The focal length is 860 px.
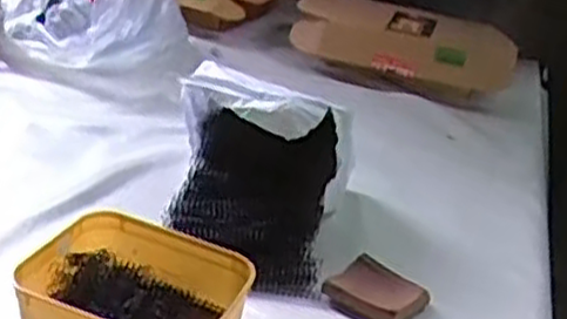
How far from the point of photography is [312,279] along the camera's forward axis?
36.20 inches

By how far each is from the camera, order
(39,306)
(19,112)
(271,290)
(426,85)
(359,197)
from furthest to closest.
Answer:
(426,85)
(19,112)
(359,197)
(271,290)
(39,306)

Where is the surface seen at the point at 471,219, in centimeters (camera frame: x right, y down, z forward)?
(23.6, 7.6, 108.4)

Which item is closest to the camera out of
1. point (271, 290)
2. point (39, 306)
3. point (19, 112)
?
point (39, 306)

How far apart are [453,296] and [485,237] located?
0.154 meters

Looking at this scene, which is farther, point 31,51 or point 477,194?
point 31,51

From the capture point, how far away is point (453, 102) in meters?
1.503

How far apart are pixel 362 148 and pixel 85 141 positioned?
15.00 inches

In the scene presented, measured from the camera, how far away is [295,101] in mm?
1012

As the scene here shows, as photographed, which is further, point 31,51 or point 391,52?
point 391,52

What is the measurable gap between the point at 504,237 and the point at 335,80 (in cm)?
52.3

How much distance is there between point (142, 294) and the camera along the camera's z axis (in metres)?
0.803

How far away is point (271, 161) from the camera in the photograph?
1001 mm

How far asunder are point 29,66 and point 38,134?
186 mm

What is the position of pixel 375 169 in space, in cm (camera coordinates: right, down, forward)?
(11.9, 1.3, 111.8)

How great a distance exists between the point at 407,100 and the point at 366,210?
1.302ft

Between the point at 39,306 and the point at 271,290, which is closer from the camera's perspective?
the point at 39,306

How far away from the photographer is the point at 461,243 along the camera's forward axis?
41.24 inches

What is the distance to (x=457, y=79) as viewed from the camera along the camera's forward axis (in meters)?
1.499

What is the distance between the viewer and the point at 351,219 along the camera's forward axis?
1.038 meters

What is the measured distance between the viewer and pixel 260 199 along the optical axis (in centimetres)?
97.9

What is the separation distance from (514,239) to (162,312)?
1.609ft

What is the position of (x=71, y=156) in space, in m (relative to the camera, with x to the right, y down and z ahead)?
(-0.293, -0.004, 1.173)
